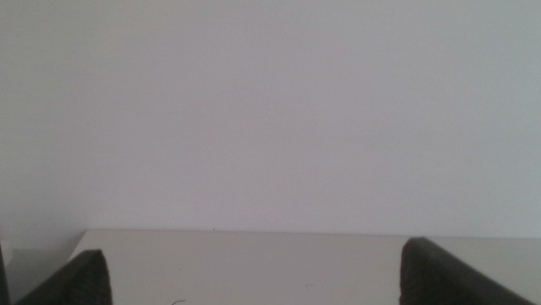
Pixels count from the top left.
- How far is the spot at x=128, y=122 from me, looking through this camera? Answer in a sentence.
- I'd say 616 mm.
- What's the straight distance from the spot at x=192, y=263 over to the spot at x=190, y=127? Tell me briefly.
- Roughly 176 mm in a straight line.
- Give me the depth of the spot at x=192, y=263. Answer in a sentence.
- The spot at x=192, y=263 sits about 606 mm away.
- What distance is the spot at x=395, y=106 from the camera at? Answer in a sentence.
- That's 624 mm.
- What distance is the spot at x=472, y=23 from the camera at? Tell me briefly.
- Estimated at 594 mm.
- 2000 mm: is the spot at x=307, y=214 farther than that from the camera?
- No.
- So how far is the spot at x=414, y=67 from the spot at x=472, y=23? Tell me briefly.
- Best guess: 81 mm.
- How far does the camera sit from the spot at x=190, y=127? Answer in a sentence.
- The depth is 621 mm.
